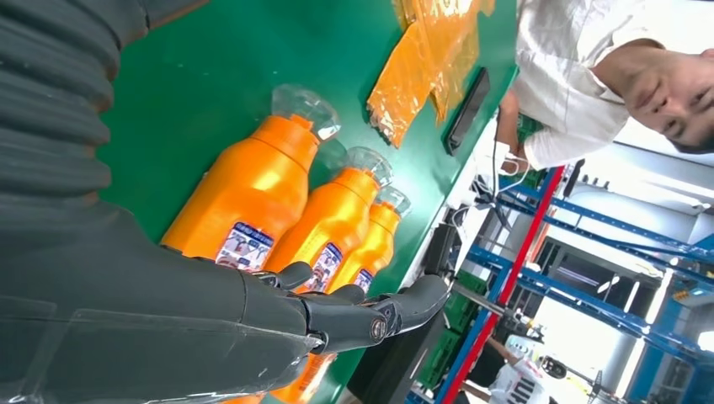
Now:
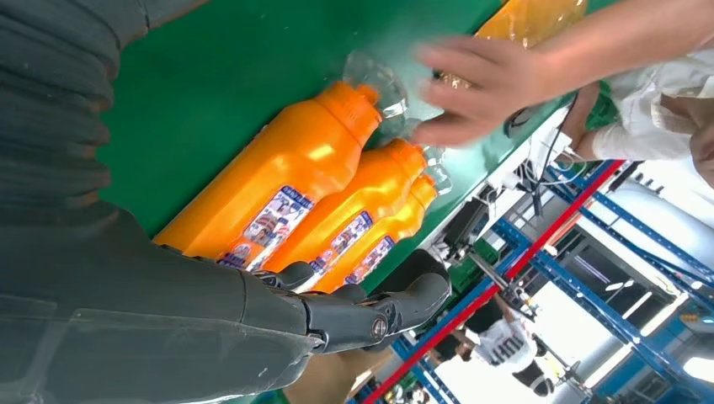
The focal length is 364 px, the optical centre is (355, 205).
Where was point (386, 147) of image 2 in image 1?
[336, 179]
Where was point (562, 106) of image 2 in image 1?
[490, 119]
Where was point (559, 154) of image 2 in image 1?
[503, 162]
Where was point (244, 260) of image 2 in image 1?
hidden
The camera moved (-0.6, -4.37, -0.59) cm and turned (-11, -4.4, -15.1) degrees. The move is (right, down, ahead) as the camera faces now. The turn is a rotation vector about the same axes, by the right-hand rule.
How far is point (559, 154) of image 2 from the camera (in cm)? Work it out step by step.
Same point in image 1: (503, 162)
Lens distortion: small
Corrected for the turn = (503, 162) rotated by (11, 4.4, 15.1) degrees = (558, 134)
Parallax in y = 134 − 154 = -20 px
Pixels from centre = 134 − 205 = -71 px
Depth = (focal length × move down − pixels from centre × move ahead) ÷ parallax = (364 × (-4.37) − (-71) × (-0.59)) ÷ (-20) = (-1590.68 − 41.89) ÷ (-20) = -1632.57 ÷ (-20) = 81.6 cm
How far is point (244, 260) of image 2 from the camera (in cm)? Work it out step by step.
Same point in image 1: hidden, so can't triangulate
Estimated depth ≈ 28.5 cm
